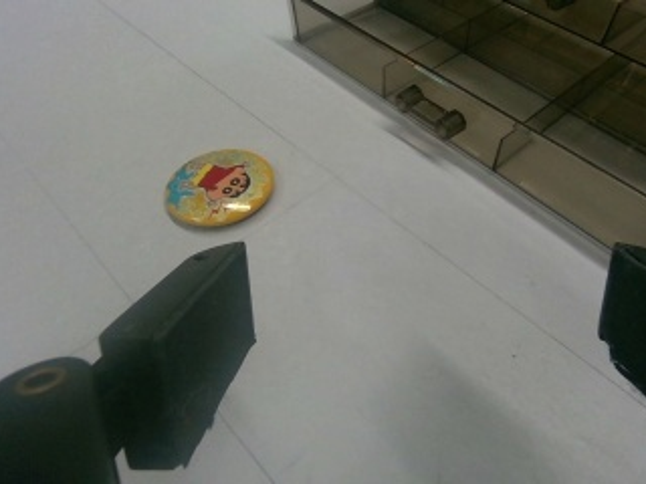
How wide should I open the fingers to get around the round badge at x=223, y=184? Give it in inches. Approximately 1.6 in.
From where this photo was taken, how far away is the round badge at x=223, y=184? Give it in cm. 17.8 cm.
